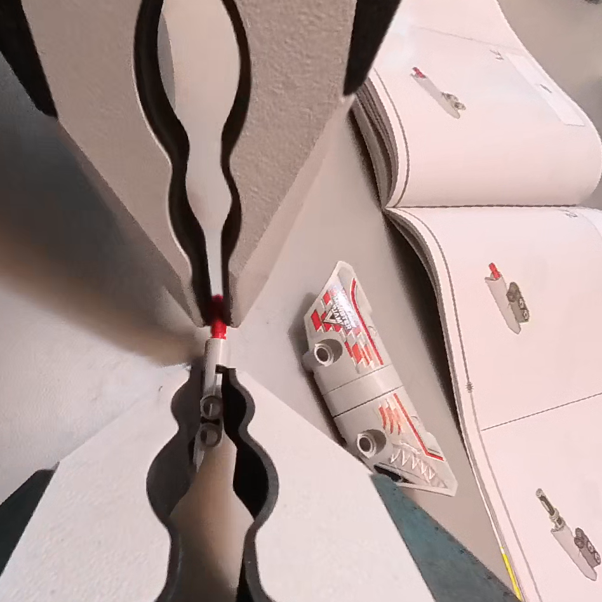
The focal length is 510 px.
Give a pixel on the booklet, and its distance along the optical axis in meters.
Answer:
[559,402], 0.231 meters

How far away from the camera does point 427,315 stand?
0.711 feet

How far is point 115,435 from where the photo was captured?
0.095 metres

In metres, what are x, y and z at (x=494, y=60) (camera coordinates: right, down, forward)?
(0.087, -0.107, 0.302)

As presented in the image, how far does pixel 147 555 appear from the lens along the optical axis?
0.220 ft

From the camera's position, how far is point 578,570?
19.9 centimetres

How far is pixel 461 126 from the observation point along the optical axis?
248mm

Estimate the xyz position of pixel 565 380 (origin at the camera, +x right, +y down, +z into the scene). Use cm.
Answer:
(10.8, 3.9, 23.6)

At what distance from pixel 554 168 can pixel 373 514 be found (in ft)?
0.772

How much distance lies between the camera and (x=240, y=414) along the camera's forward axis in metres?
0.114

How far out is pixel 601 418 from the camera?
0.242m

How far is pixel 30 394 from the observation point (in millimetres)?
124
